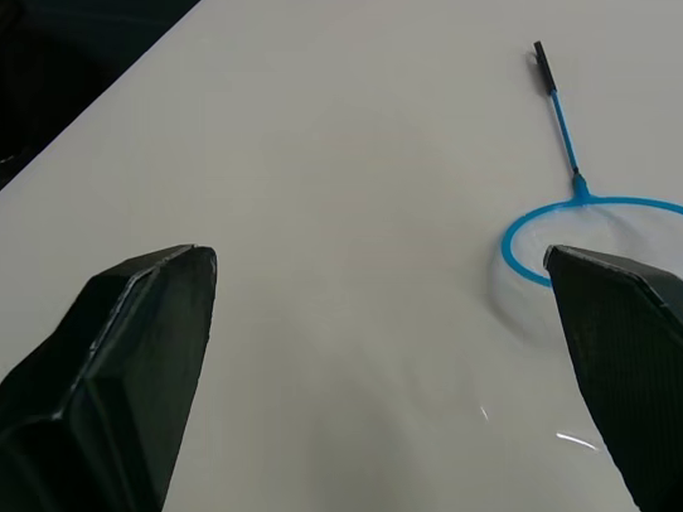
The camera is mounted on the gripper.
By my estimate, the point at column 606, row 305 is 76 millimeters from the camera.
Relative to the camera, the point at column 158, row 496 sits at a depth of 68 millimeters.
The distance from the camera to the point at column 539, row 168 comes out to 208 millimeters.
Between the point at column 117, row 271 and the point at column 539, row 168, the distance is 182 millimeters.
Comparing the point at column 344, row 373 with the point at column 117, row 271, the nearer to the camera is the point at column 117, row 271.
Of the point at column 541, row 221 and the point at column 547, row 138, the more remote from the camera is the point at column 547, row 138.
